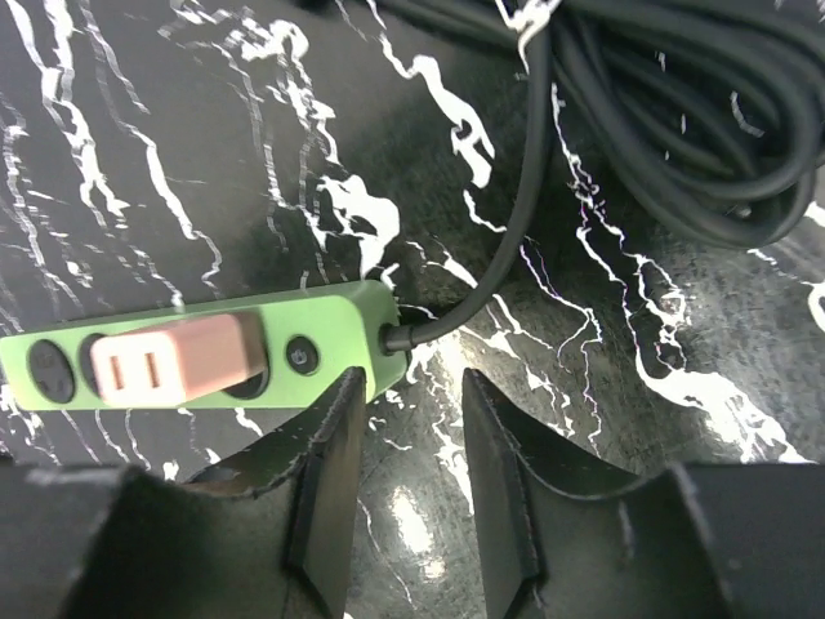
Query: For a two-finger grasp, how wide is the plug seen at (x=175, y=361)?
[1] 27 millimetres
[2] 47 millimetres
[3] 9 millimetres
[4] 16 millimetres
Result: 1
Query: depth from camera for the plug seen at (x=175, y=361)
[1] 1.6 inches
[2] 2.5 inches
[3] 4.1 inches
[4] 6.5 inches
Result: 4
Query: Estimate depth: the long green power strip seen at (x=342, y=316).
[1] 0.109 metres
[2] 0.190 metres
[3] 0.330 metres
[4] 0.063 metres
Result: 2
